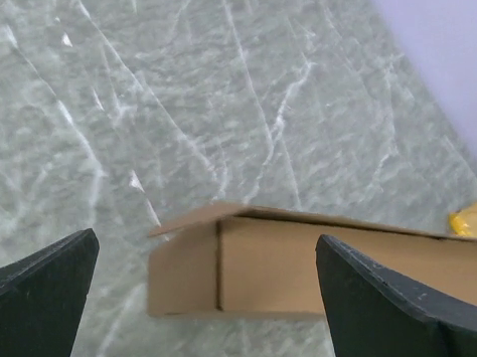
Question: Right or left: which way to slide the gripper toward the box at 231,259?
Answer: right

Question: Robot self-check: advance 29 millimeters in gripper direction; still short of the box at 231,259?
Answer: Yes

